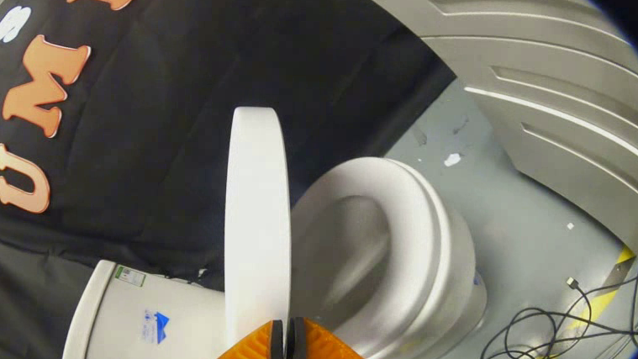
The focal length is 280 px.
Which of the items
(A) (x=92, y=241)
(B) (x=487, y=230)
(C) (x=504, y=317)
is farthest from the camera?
(A) (x=92, y=241)

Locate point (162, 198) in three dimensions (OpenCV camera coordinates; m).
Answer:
(-0.632, 0.075, 0.992)

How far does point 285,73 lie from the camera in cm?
90.0

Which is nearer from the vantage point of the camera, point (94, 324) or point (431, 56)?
point (94, 324)

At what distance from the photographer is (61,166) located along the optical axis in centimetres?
73.1

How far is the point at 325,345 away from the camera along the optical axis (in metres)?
0.10

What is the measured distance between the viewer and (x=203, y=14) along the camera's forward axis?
0.69 m

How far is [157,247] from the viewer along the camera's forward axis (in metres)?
1.11

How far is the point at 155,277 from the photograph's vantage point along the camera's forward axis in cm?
49.0

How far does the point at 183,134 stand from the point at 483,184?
0.98 m

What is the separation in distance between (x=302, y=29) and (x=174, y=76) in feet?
1.52

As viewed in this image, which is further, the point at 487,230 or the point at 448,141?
the point at 448,141

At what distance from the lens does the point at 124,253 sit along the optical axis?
104.0 centimetres

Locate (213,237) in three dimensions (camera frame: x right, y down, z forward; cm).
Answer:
(-49.0, 30.5, 119.4)

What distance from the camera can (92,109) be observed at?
695 mm

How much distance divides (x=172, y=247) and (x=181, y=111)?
75.3 cm

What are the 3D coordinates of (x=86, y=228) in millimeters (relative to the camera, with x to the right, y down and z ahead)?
(-1063, 219, 916)

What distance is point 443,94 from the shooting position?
3.287ft

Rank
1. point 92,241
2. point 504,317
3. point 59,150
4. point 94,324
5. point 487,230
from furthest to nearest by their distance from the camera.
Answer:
1. point 92,241
2. point 59,150
3. point 487,230
4. point 504,317
5. point 94,324

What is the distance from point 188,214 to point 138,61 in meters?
0.75

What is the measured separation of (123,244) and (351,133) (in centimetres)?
120.3

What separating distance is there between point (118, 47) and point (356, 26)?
0.83 meters

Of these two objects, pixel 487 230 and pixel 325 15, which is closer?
pixel 487 230
